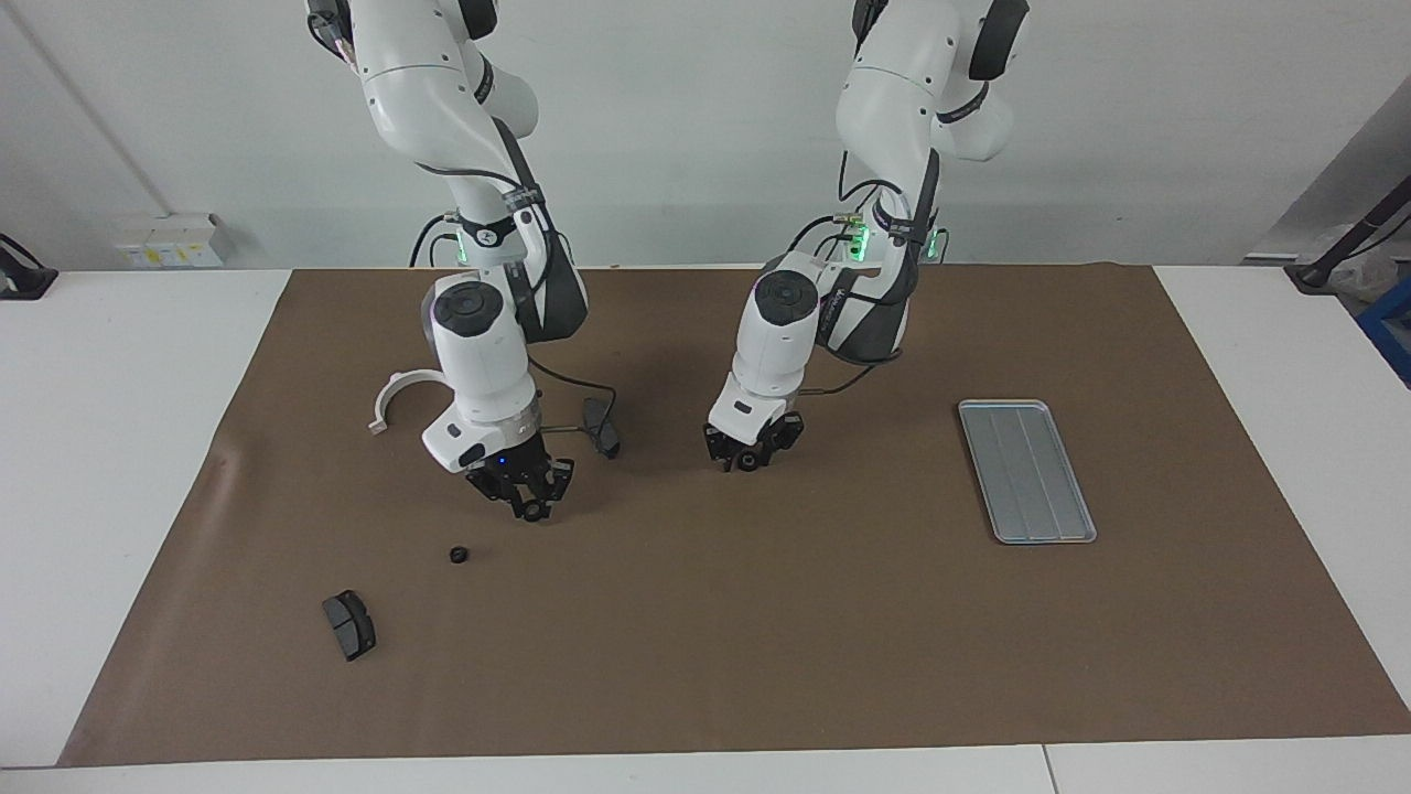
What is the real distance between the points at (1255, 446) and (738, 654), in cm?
86.4
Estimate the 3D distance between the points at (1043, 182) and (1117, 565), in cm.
134.9
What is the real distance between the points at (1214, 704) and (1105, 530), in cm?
23.2
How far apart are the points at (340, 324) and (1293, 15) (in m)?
2.14
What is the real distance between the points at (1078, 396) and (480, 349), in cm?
92.1
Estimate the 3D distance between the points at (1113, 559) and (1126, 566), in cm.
1.6
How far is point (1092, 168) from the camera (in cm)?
187.7
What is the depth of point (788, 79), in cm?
162.4
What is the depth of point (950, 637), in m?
0.86
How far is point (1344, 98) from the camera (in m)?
1.74
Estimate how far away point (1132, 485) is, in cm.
99.5
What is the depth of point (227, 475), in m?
0.97
